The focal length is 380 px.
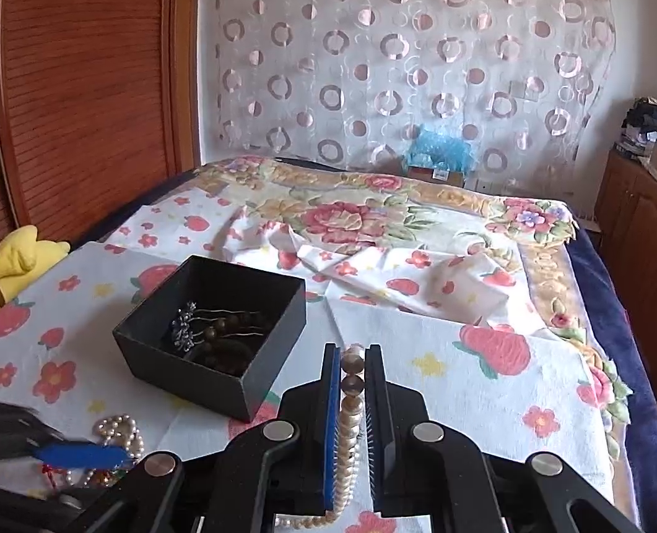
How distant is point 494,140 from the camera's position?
1843 mm

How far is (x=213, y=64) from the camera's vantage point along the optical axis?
204.3 centimetres

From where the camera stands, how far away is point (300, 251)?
3.242 feet

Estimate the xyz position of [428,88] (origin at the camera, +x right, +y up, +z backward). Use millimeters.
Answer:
(526, 954, -1836)

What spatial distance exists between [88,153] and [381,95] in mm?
1516

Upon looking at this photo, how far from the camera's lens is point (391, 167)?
6.933 feet

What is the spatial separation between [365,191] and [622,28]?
5.655 ft

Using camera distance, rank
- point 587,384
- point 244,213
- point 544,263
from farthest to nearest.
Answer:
point 244,213, point 544,263, point 587,384

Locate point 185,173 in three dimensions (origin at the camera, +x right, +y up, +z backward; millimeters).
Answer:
(-557, 357, -1378)

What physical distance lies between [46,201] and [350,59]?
5.396ft

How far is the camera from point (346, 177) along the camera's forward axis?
1.456 m

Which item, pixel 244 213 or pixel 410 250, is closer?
pixel 410 250

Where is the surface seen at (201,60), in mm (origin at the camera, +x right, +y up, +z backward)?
(-812, 1277, -2046)

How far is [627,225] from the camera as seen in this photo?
1.426m

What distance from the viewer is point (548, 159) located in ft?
5.786

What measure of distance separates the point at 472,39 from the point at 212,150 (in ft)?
5.627

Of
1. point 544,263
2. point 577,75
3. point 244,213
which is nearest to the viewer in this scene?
point 544,263

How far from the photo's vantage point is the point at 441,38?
166.2cm

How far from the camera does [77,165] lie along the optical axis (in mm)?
924

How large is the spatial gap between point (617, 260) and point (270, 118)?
6.807ft

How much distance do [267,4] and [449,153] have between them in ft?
4.413

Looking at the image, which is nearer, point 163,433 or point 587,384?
point 163,433

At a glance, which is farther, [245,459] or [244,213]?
[244,213]
